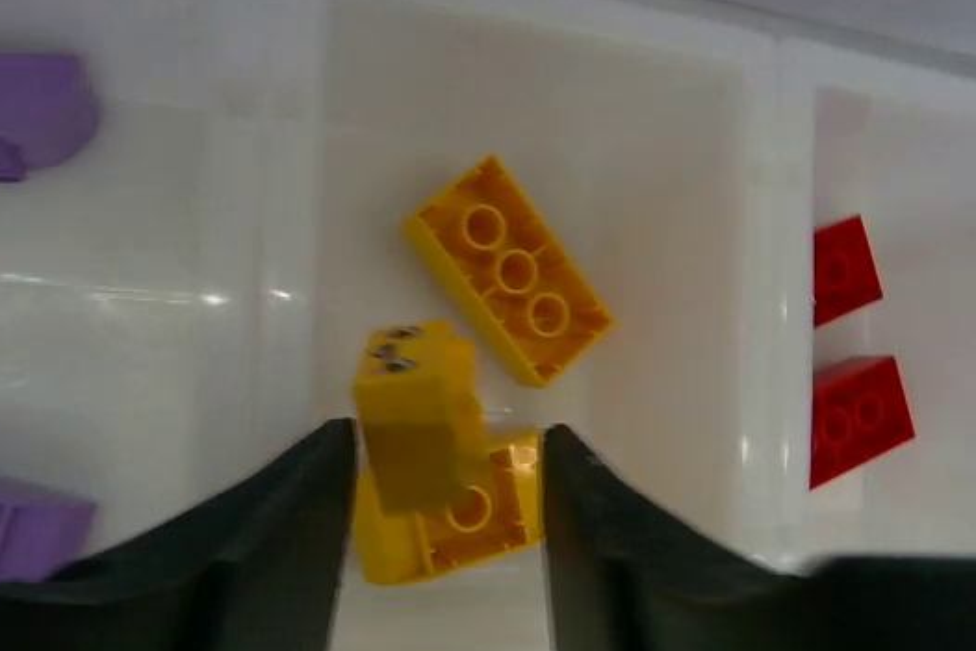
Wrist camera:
fingertips to the orange-yellow lego @ (481, 234) along approach axis - 79 mm
